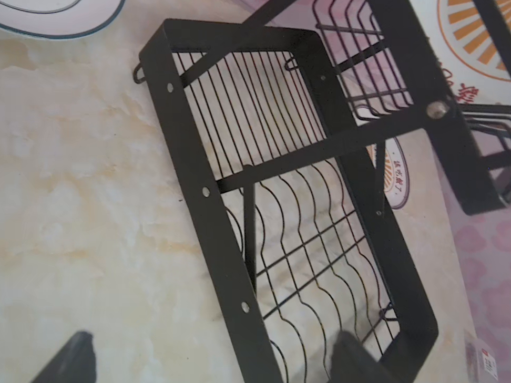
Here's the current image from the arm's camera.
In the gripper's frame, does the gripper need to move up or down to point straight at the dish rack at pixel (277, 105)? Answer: down
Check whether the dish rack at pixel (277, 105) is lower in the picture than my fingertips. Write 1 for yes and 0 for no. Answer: 0
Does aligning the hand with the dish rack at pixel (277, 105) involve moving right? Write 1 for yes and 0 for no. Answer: 1
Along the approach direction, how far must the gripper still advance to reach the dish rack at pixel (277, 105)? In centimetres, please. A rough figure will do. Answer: about 40 centimetres
